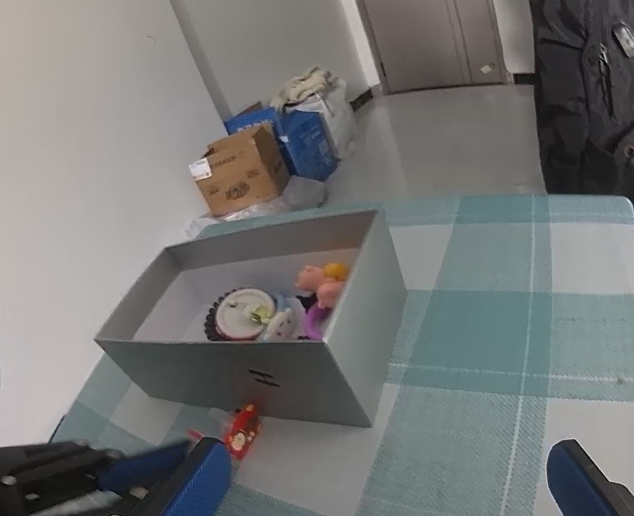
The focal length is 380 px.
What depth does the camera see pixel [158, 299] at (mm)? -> 278 millimeters
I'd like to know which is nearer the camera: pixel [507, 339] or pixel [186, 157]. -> Pixel [507, 339]
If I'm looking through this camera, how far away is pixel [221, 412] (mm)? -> 213 millimeters
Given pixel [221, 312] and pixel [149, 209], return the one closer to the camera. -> Pixel [221, 312]
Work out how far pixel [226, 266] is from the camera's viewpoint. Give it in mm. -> 278 millimeters
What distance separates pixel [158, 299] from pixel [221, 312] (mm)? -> 64 millimeters
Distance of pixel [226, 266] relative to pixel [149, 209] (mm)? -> 1021 millimeters
